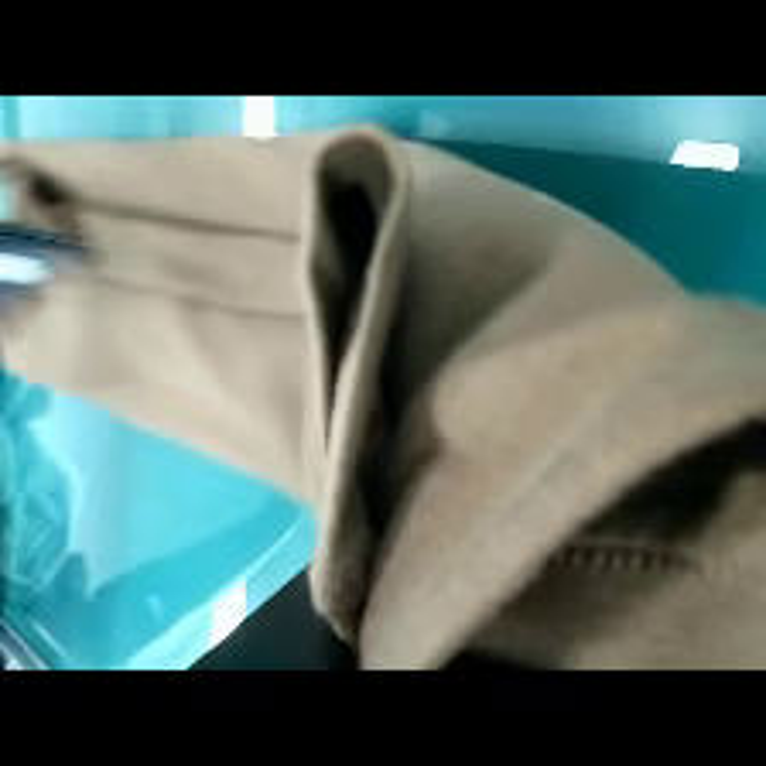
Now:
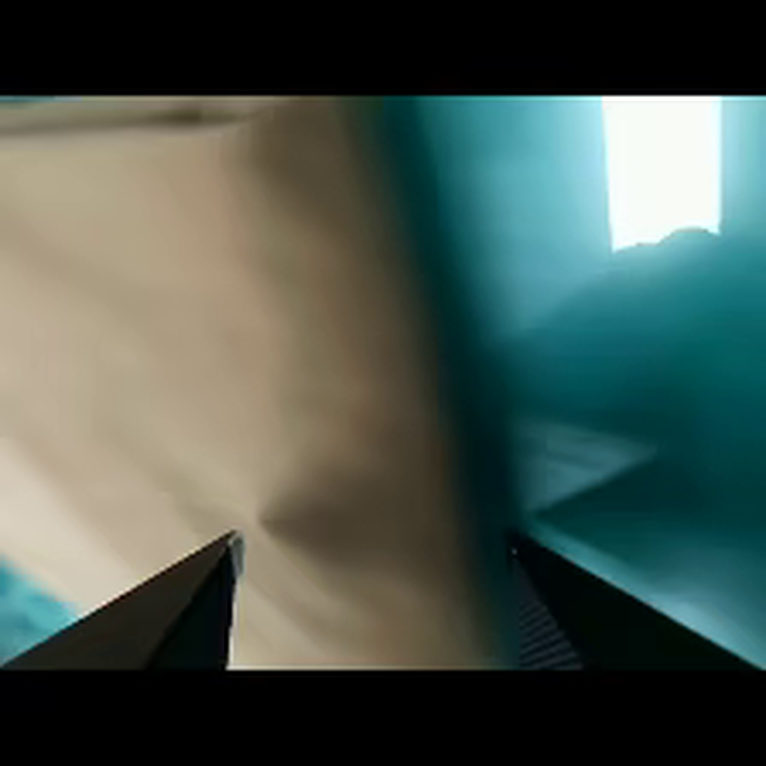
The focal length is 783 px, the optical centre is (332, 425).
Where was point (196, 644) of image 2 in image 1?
on the gripper
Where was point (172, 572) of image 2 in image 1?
on the gripper
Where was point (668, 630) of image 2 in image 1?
on the gripper
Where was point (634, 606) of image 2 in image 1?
on the gripper
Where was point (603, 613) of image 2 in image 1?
on the gripper
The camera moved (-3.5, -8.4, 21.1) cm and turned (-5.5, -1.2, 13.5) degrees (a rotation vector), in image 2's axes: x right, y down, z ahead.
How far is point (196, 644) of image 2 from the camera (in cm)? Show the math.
Same point in image 1: it moves with the camera, so can't triangulate
Estimated depth: about 13.7 cm
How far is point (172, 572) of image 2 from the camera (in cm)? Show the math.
Same point in image 1: it moves with the camera, so can't triangulate
Estimated depth: about 14.2 cm
